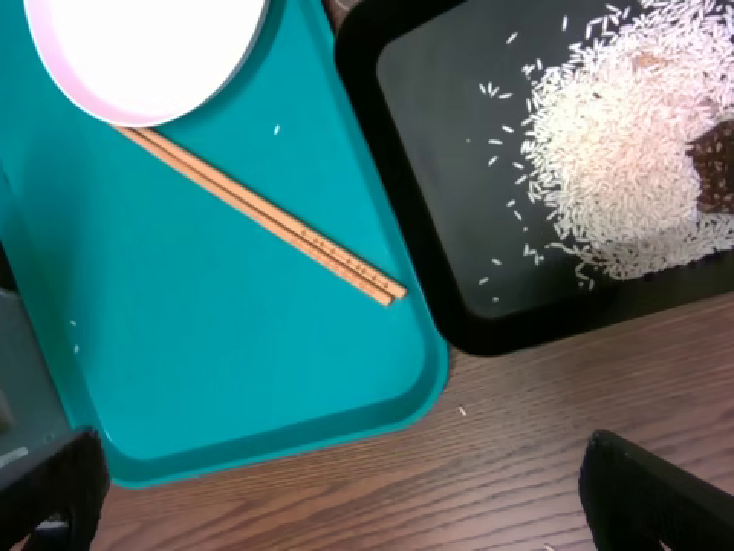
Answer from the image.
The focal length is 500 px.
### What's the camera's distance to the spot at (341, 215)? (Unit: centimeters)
about 29.9 cm

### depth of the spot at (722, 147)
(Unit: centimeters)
about 23.8 cm

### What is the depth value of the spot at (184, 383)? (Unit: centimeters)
about 35.5 cm

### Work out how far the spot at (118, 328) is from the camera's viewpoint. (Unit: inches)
about 14.4 in

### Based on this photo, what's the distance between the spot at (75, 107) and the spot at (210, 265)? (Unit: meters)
about 0.156 m

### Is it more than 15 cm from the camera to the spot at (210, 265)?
yes

